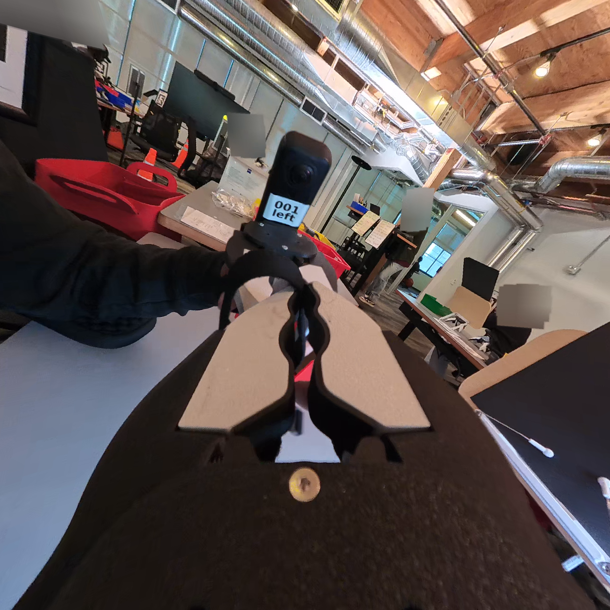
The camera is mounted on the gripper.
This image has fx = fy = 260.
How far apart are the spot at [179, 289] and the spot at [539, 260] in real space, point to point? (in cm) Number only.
575

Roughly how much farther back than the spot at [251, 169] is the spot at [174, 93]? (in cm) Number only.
279

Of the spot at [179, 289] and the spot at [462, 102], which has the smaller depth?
spot at [179, 289]

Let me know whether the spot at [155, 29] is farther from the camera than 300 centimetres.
Yep

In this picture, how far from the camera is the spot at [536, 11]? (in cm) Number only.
211

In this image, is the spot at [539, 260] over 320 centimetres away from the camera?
Yep

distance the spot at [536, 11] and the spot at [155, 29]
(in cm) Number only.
635

